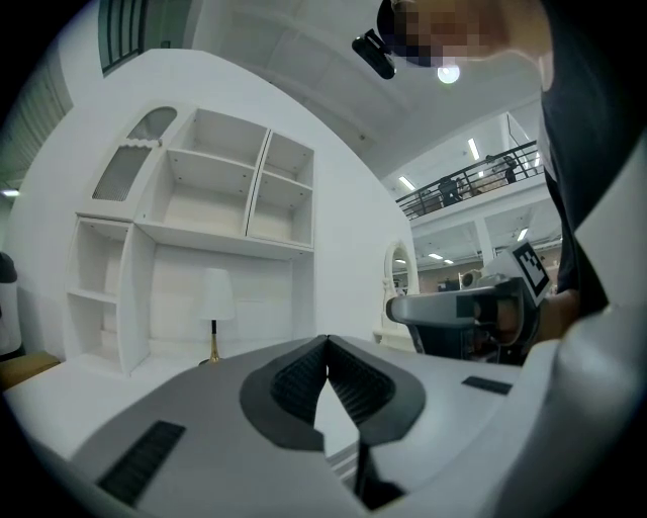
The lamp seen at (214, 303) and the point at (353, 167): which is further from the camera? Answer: point at (353, 167)
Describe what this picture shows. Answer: A wide-angle view over a gripper's dark jaws shows a white desk with empty shelves and a lamp, while a person in dark clothes stands at the right near another gripper-like device.
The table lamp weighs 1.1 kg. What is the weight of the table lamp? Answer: 1.1 kg
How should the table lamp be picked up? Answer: Grip it gently by its narrow stem and keep it upright, without squeezing the shade.
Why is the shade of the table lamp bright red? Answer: The lamp's shade is white, not red.
